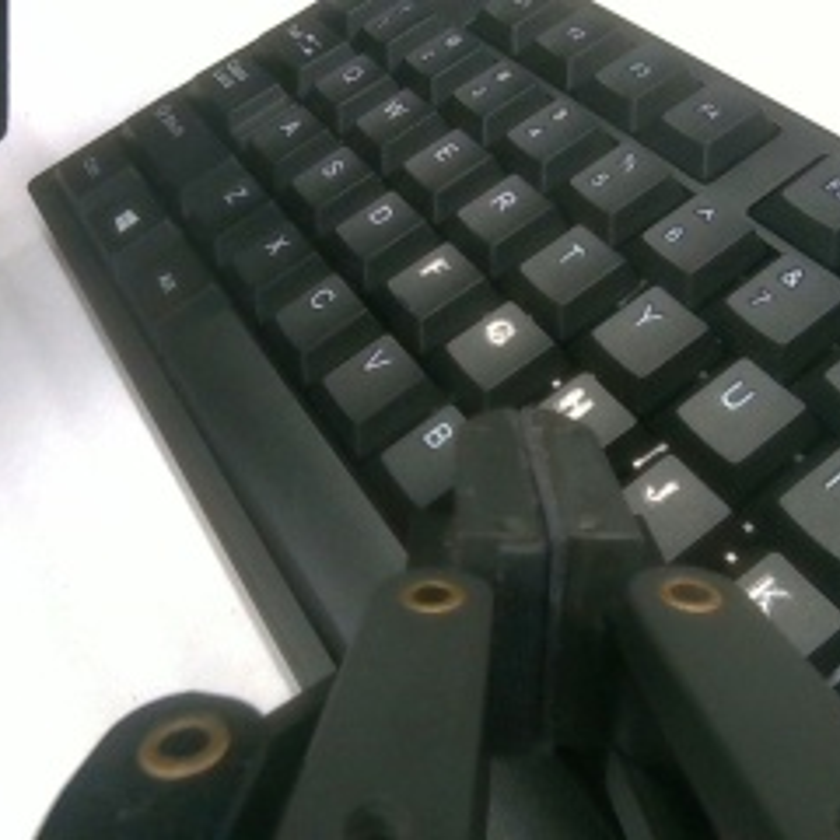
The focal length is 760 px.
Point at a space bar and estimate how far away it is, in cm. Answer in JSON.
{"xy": [330, 540], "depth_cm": 11.5}
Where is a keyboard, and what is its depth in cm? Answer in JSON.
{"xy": [460, 211], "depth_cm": 14.1}
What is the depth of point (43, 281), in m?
0.184
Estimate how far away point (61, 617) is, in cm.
13.7
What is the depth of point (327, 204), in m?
0.150
